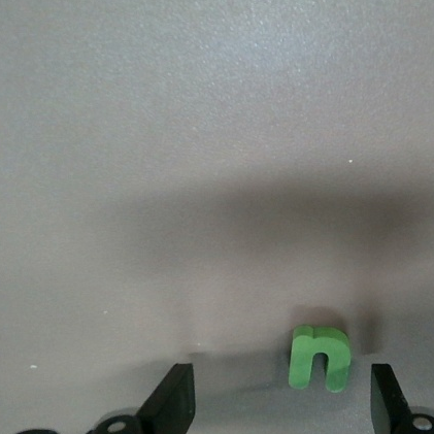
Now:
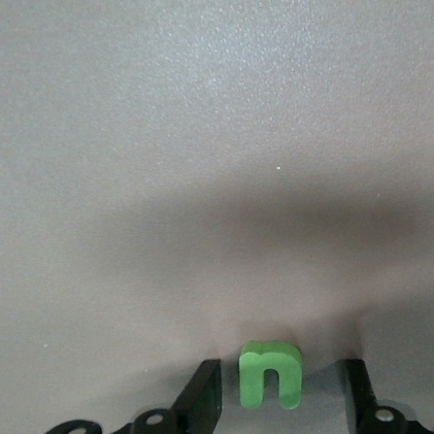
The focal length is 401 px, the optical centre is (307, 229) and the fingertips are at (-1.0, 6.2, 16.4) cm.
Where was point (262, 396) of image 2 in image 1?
[309, 378]
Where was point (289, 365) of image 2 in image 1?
[339, 350]
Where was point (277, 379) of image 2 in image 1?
[325, 363]
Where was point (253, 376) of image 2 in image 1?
[303, 359]
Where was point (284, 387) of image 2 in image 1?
[332, 370]
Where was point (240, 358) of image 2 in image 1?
[293, 340]
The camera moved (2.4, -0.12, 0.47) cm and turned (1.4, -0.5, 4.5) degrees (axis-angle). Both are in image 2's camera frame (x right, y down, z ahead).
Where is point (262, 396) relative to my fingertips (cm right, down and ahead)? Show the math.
Same point in image 1: (309, 378)
Lens distortion: small
Corrected for the turn = (309, 378) rotated by (-1.4, 0.5, -4.5) degrees = (325, 389)
Parallax in x = 325 − 262 = 63 px
Pixels from centre = 325 − 307 = 18 px
Depth = (focal length × move right − pixels from centre × move ahead) ÷ parallax = (401 × 2.4 − 18 × 0.47) ÷ 63 = (962.4 − 8.46) ÷ 63 = 953.94 ÷ 63 = 15.1 cm
Right of the camera = (x − centre x) × depth ÷ focal length = (262 − 307) × 15.1 ÷ 401 = -1.7 cm
Down from the camera = (y − centre y) × depth ÷ focal length = (396 − 229) × 15.1 ÷ 401 = 6.3 cm
Offset = (right, down, depth) − fingertips = (-1.7, 6.3, 15.1) − (-1.0, 6.2, 16.4) = (-0.7, 0.1, -1.3) cm
Between the fingers? yes
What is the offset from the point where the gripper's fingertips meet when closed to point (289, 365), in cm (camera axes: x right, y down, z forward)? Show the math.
Same point in image 1: (339, 350)
Lens distortion: small
Corrected for the turn = (339, 350) rotated by (-1.4, 0.5, -4.5) degrees = (353, 358)
Parallax in x = 353 − 289 = 64 px
Pixels from centre = 353 − 307 = 46 px
Depth = (focal length × move right − pixels from centre × move ahead) ÷ parallax = (401 × 2.4 − 46 × 0.47) ÷ 64 = (962.4 − 21.62) ÷ 64 = 940.78 ÷ 64 = 14.7 cm
Right of the camera = (x − centre x) × depth ÷ focal length = (289 − 307) × 14.7 ÷ 401 = -0.7 cm
Down from the camera = (y − centre y) × depth ÷ focal length = (365 − 229) × 14.7 ÷ 401 = 5.0 cm
Offset = (right, down, depth) − fingertips = (-0.7, 5.0, 14.7) − (-1.0, 6.2, 16.4) = (0.3, -1.2, -1.7) cm
Between the fingers? maybe
